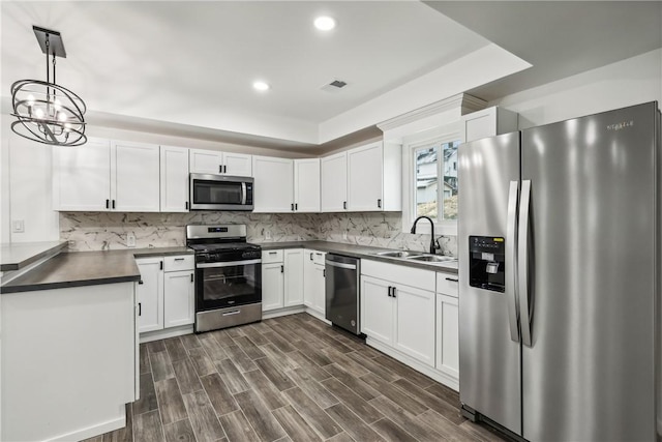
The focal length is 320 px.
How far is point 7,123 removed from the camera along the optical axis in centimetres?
317

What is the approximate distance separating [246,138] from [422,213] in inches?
94.8

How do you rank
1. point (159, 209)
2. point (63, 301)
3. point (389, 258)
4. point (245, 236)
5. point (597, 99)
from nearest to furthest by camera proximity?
point (63, 301) < point (597, 99) < point (389, 258) < point (159, 209) < point (245, 236)

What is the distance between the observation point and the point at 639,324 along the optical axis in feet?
4.61

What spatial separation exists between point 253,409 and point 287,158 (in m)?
3.36

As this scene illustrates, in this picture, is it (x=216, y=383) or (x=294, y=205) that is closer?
(x=216, y=383)

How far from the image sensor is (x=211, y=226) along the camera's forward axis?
4160 mm

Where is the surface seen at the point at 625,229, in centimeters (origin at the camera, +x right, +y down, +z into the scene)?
(131, 4, 144)

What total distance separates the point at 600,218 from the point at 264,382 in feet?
8.00

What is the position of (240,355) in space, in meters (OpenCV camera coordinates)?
(-0.85, 1.27, 3.03)

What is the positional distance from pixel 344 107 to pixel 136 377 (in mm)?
3258

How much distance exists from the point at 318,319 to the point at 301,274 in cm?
62

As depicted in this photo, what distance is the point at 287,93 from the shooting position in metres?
3.40

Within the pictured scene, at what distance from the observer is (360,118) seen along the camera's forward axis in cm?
377

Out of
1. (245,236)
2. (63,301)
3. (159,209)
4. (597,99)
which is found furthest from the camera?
(245,236)

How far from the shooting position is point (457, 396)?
234 cm

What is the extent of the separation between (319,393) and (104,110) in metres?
3.28

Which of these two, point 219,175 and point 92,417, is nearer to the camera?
point 92,417

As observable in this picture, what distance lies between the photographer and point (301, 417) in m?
2.11

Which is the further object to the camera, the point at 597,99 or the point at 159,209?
the point at 159,209

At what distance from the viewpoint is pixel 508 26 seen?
1700mm

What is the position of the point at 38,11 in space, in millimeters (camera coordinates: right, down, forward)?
(-1805, -1291, 1991)

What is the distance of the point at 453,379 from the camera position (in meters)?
2.42
